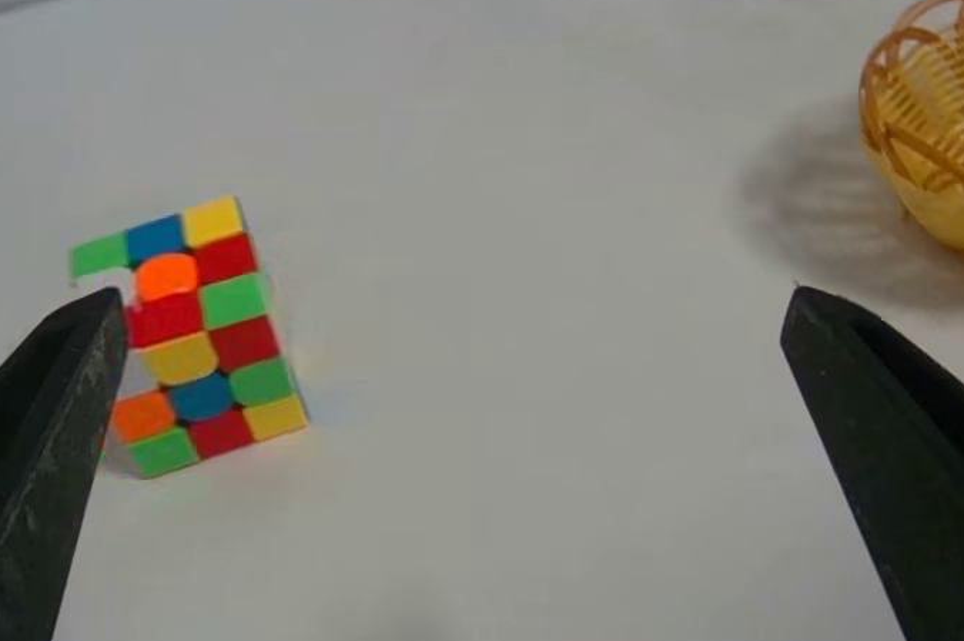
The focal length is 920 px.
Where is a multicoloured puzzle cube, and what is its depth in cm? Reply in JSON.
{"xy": [211, 400], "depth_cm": 27.6}
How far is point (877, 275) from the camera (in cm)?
30.3
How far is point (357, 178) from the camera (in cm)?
38.4
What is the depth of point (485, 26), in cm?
44.8
